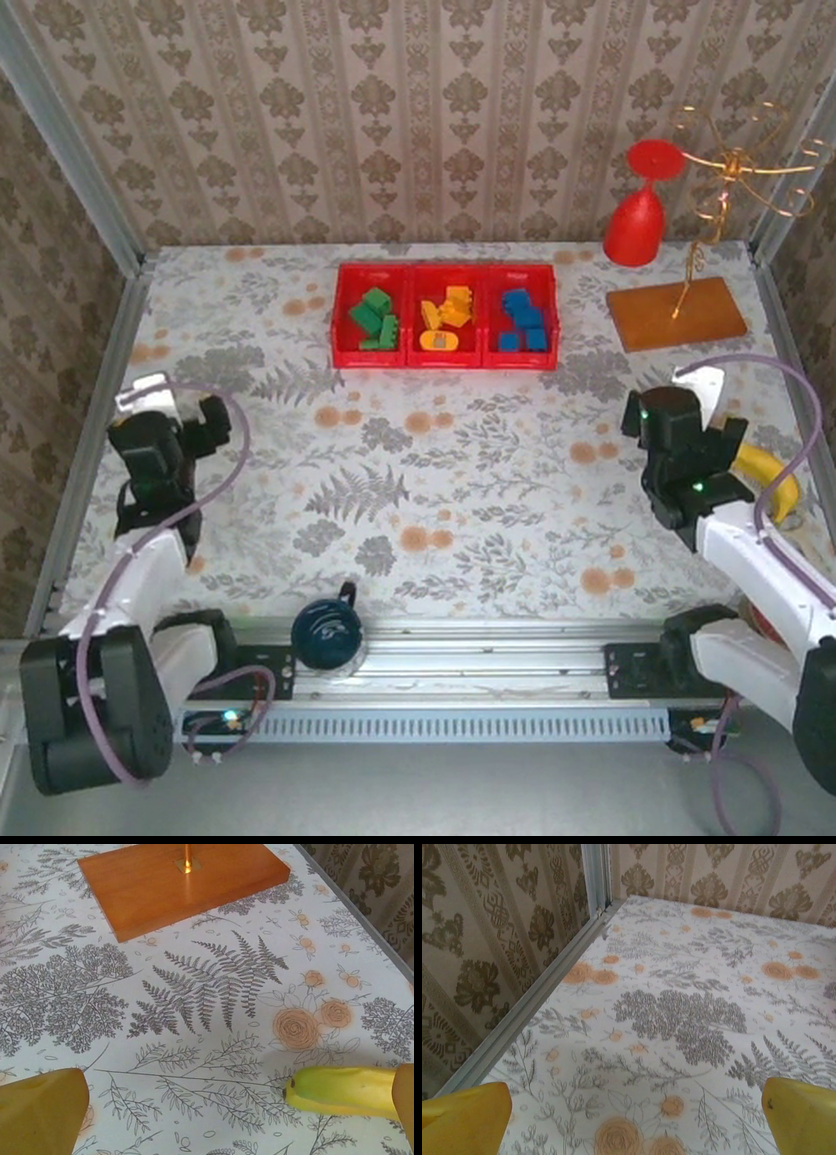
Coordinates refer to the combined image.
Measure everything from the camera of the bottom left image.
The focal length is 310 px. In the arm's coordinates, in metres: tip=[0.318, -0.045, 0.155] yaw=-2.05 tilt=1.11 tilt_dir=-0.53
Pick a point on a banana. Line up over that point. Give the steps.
Banana: at (341, 1090)
Spot straight below the gripper: (221, 1150)
Error right in the image ≈ 0.070 m
Error up in the image ≈ 0.024 m
Image right, in the arm's axes = (cos(yaw), sin(yaw)) = (cos(-2.05), sin(-2.05)) = (-0.461, -0.887)
Image up, in the arm's axes = (-sin(yaw), cos(yaw)) = (0.887, -0.461)
Move = error right × image right + error up × image up = 0.070 × (-0.461, -0.887) + 0.024 × (0.887, -0.461) = (-0.011, -0.073) m
Target = tip + move = (0.318, -0.045) + (-0.011, -0.073) = (0.307, -0.118) m
Length of the move = √((-0.011)² + (-0.073)²) = 0.074 m
Lined up already (within 0.02 m)? 0.074 ≥ 0.02, so no
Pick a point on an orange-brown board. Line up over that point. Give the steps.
Orange-brown board: at (179, 878)
Spot straight below the gripper: (221, 1150)
Error right in the image ≈ -0.050 m
Error up in the image ≈ 0.254 m
Image right, in the arm's axes = (cos(yaw), sin(yaw)) = (cos(-2.05), sin(-2.05)) = (-0.461, -0.887)
Image up, in the arm's axes = (-sin(yaw), cos(yaw)) = (0.887, -0.461)
Move = error right × image right + error up × image up = -0.050 × (-0.461, -0.887) + 0.254 × (0.887, -0.461) = (0.248, -0.073) m
Target = tip + move = (0.318, -0.045) + (0.248, -0.073) = (0.566, -0.118) m
Length of the move = √(0.248² + (-0.073)²) = 0.259 m
Lined up already (within 0.02 m)? 0.259 ≥ 0.02, so no
